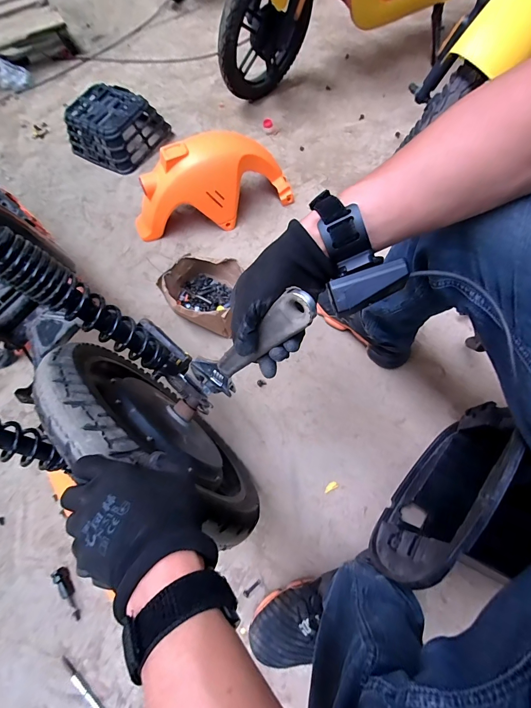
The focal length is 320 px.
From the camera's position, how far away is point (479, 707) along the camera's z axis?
181 millimetres

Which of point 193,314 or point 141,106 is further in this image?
point 141,106

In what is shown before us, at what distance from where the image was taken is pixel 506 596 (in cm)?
29.8

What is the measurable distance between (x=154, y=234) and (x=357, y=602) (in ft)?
3.058

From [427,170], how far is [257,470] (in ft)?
1.846

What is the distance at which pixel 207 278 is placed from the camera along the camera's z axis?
2.808ft

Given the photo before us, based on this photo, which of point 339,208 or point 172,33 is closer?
point 339,208

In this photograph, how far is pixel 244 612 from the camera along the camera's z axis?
0.547 meters

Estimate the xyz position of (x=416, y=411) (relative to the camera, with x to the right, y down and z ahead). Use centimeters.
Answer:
(31.4, 12.1, 67.5)

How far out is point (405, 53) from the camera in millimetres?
1302

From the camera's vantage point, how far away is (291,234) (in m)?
0.285

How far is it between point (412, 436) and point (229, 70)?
1.234 metres

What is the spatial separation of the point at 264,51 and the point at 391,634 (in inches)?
58.04

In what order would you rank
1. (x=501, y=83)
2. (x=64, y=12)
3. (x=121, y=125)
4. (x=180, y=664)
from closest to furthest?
(x=180, y=664)
(x=501, y=83)
(x=121, y=125)
(x=64, y=12)

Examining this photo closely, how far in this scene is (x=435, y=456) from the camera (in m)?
0.605

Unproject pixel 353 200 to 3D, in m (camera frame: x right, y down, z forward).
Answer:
(0.074, -0.128, 0.270)

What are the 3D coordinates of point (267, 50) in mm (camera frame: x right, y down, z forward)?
(6, -997, 1061)

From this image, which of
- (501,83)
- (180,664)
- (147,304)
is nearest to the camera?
(180,664)

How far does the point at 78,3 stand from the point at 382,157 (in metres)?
2.033

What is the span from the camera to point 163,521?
21.7cm

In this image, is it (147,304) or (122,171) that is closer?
(147,304)

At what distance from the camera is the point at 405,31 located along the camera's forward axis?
1.287m

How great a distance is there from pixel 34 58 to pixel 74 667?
88.74 inches
